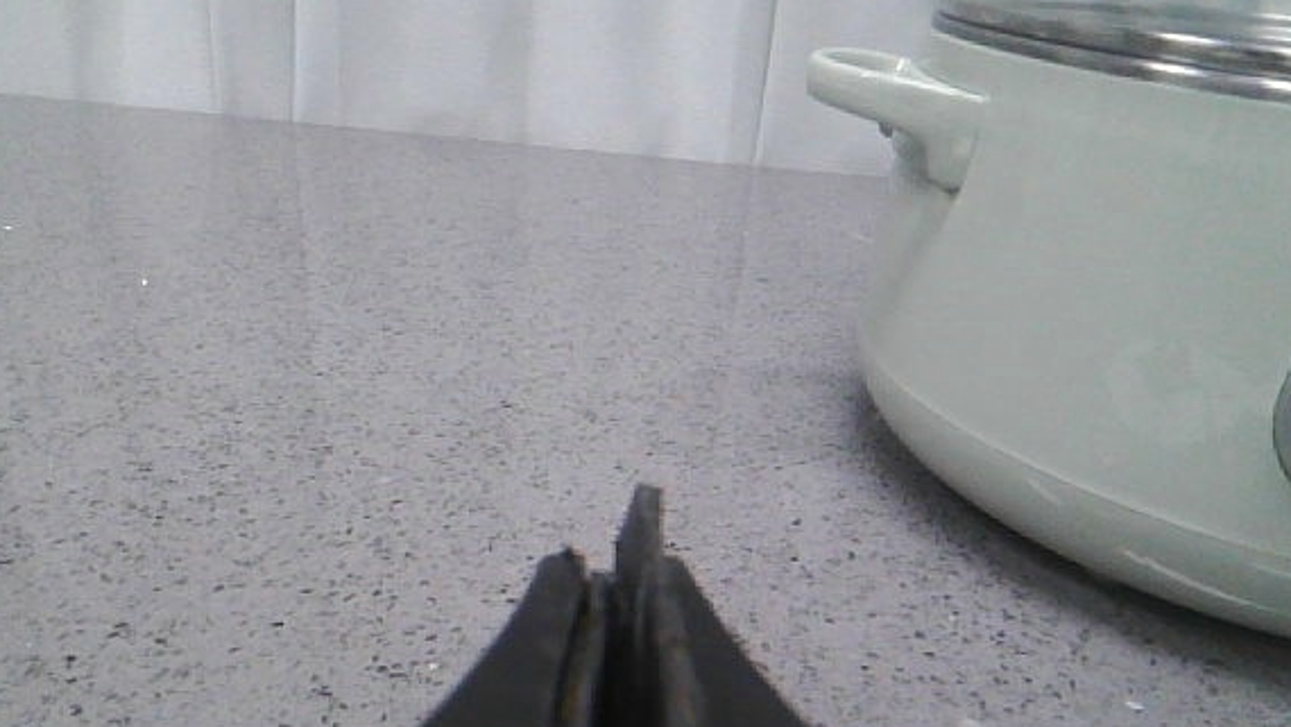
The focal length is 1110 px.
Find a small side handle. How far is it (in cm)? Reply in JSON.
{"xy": [893, 100], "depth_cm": 29.3}
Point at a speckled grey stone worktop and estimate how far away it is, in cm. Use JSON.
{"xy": [304, 408], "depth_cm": 36.2}
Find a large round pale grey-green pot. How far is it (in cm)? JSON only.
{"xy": [1124, 340], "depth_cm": 26.0}
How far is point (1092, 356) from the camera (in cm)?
26.6
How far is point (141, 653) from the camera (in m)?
0.244
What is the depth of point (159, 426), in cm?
34.2
